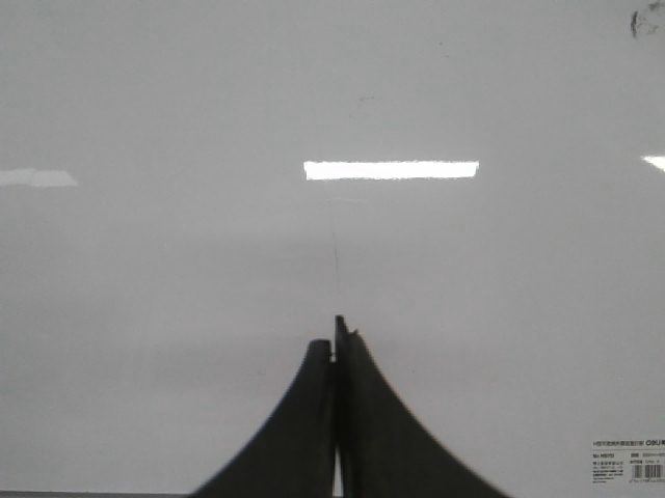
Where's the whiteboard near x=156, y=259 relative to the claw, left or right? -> left
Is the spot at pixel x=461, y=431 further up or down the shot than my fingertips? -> down
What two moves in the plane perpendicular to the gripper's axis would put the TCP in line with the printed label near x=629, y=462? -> 0.176 meters to the right / 0.165 meters down
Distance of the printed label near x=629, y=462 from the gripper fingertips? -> 0.282 meters
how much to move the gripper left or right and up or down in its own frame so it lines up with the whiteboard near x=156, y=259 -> 0.110 meters to the left / 0.052 meters down
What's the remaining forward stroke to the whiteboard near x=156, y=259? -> 0.189 meters
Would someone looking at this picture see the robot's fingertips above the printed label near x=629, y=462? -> yes
